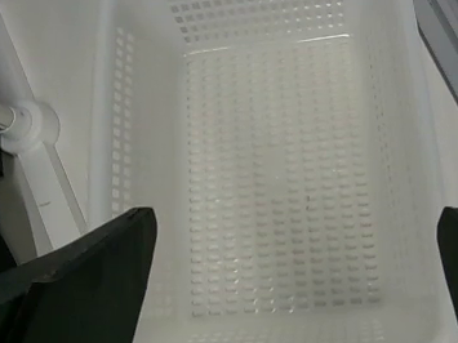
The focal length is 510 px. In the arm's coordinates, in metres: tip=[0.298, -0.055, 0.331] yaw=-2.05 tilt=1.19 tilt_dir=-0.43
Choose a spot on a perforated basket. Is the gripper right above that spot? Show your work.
Perforated basket: pixel (109, 98)
Going straight down, the gripper lands at: (339, 286)
Offset right in the picture ≈ -0.179 m
Offset up in the picture ≈ 0.143 m
Picture right, in the arm's axes = (cos(yaw), sin(yaw)) = (cos(-2.05), sin(-2.05)) = (-0.461, -0.887)
Picture up, in the arm's axes = (-sin(yaw), cos(yaw)) = (0.887, -0.461)
Move = offset right × picture right + offset up × picture up = -0.179 × (-0.461, -0.887) + 0.143 × (0.887, -0.461) = (0.209, 0.093) m
Target = tip + move = (0.298, -0.055) + (0.209, 0.093) = (0.507, 0.038) m
Distance to move = √(0.209² + 0.093²) = 0.229 m
Lined up (within 0.02 m)? 0.229 ≥ 0.02, so no
